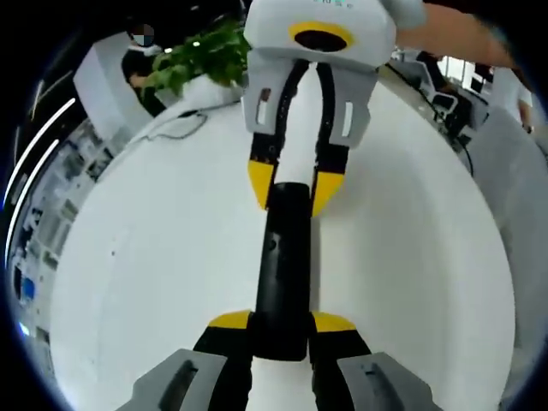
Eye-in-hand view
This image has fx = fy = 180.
### Find the distance between the spot at (271, 208) and the camera. No need to be exact.
~6 in.

### What's the z-distance of the spot at (168, 198) from the camera? No need to be exact.
~10 in.

### Work out how far the spot at (237, 223) is from the camera's viewpoint. No need to be exact.
~8 in.

### How far does the spot at (211, 110) lie from the point of view of this shot? No need to be exact.
~18 in.

### Which of the spot at (254, 157) and the spot at (195, 127) is at the greater distance from the camera?
The spot at (195, 127).

